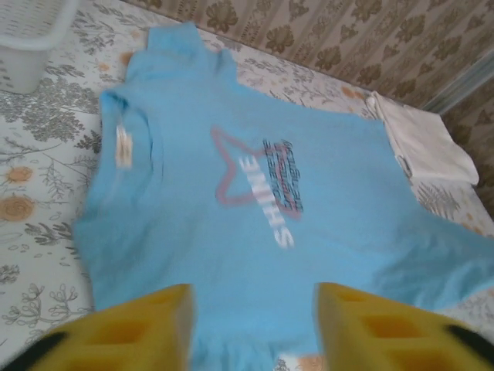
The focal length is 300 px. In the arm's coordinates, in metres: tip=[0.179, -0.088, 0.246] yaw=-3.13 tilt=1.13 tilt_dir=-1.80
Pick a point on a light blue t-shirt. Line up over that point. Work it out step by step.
Light blue t-shirt: at (252, 197)
Where the gripper would land: (138, 363)
Gap right in the picture ≈ 0.115 m
Gap up in the picture ≈ 0.209 m
Picture right, in the arm's axes = (cos(yaw), sin(yaw)) = (cos(-3.13), sin(-3.13)) = (-1.000, -0.012)
Picture up, in the arm's axes = (-sin(yaw), cos(yaw)) = (0.012, -1.000)
Move = gap right × picture right + gap up × picture up = 0.115 × (-1.000, -0.012) + 0.209 × (0.012, -1.000) = (-0.112, -0.210) m
New position = tip + move = (0.179, -0.088) + (-0.112, -0.210) = (0.067, -0.298) m
Distance to move = √((-0.112)² + (-0.210)²) = 0.238 m
Lined up before the move (within 0.02 m)? 0.238 ≥ 0.02, so no
